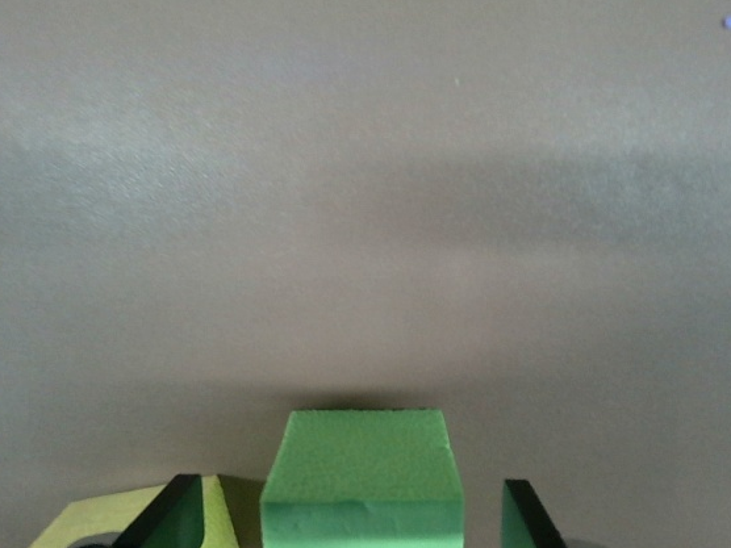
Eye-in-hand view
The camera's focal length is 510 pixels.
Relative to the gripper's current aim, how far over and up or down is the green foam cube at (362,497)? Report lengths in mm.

The horizontal and vertical correction to target the green foam cube at (362,497) is 3 mm right and 8 mm up.

